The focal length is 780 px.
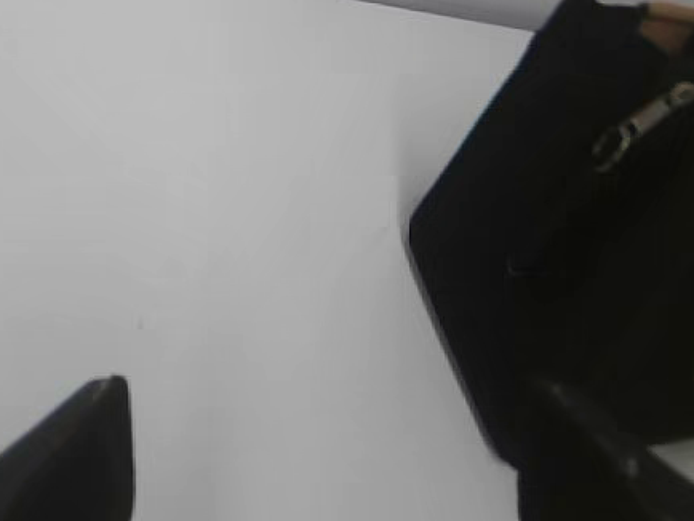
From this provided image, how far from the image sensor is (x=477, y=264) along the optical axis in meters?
0.372

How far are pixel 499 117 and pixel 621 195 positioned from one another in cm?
6.8

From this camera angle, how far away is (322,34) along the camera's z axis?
0.561 meters

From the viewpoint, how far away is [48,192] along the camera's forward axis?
0.416 metres

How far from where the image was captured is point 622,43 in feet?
0.979

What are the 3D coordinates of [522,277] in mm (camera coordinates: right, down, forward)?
(76, 7, 346)

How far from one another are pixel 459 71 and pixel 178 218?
25.5cm

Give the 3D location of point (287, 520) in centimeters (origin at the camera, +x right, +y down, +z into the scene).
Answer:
(-2.5, 10.9, 33.5)

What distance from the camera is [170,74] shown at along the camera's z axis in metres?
0.498

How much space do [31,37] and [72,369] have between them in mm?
248

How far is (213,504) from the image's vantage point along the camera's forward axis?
0.332m

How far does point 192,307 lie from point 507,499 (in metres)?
0.174

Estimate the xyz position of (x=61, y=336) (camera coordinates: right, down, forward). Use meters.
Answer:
(-0.133, 0.035, 0.364)

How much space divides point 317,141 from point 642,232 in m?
0.236

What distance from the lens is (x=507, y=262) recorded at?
0.352 meters

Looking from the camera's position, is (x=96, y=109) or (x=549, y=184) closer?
(x=549, y=184)

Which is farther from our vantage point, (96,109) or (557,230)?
(96,109)

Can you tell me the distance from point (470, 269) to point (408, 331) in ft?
0.181

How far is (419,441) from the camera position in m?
0.373

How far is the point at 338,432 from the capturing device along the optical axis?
0.366m
